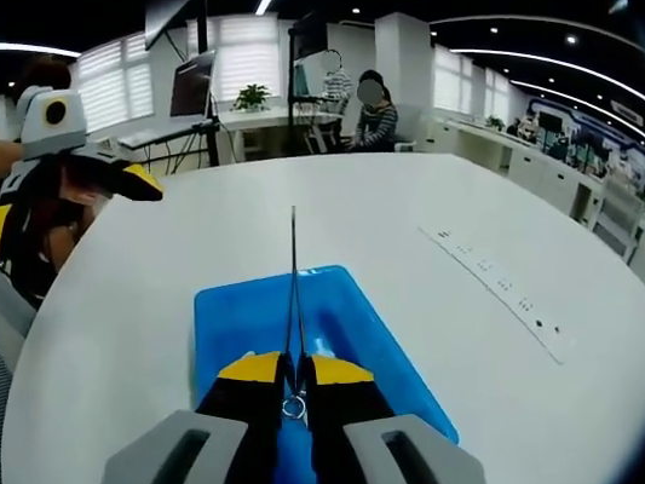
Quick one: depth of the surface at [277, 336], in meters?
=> That's 0.202 meters.
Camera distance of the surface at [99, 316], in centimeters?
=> 18.8 centimeters or so.
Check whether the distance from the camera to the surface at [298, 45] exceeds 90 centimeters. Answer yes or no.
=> yes
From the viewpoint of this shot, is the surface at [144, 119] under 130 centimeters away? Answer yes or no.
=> no
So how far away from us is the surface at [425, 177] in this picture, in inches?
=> That's 24.0 inches.
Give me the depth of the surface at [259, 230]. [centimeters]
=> Its depth is about 35.4 centimeters.
